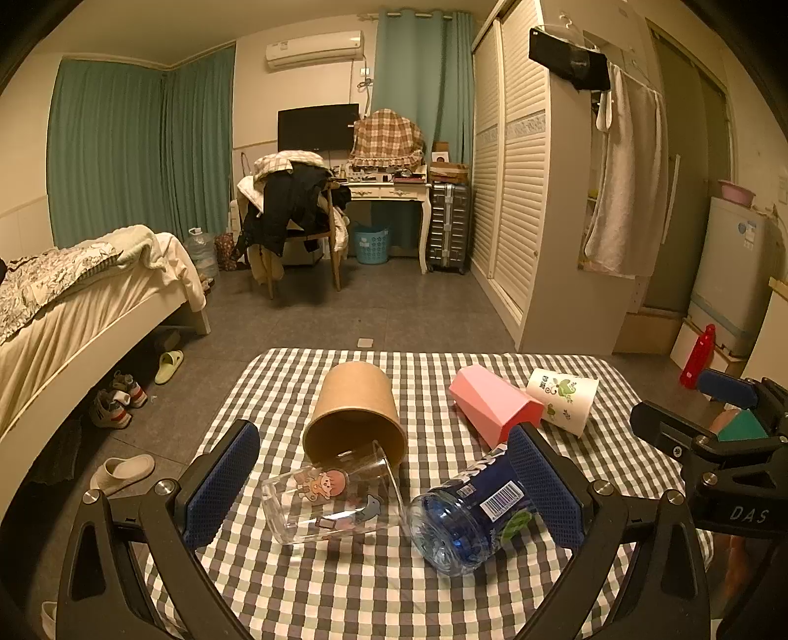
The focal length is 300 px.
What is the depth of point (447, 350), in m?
1.41
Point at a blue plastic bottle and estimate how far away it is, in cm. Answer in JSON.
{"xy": [463, 518], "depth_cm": 16.3}
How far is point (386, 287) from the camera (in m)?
2.09
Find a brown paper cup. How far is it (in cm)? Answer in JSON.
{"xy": [359, 390], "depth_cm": 25.4}
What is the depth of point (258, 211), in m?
1.53
